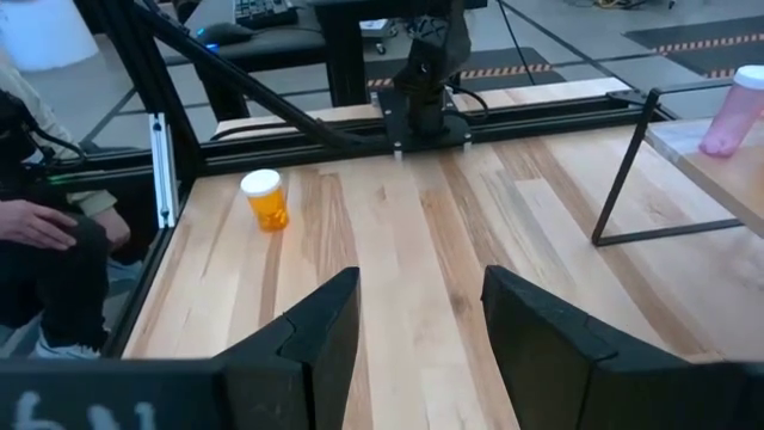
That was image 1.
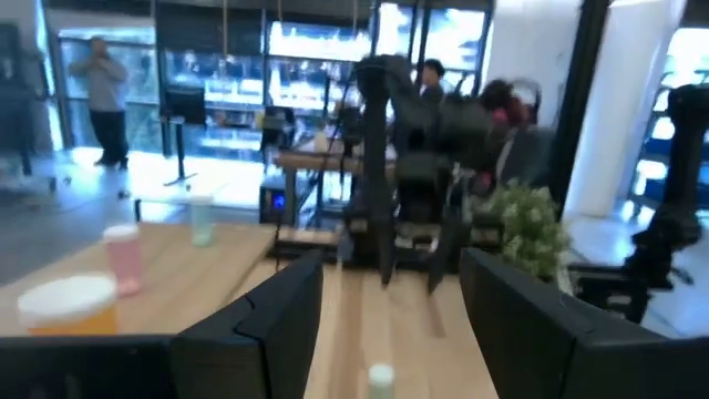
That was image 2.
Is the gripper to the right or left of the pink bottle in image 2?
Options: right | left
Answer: right
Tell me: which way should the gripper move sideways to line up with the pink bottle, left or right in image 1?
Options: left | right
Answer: right
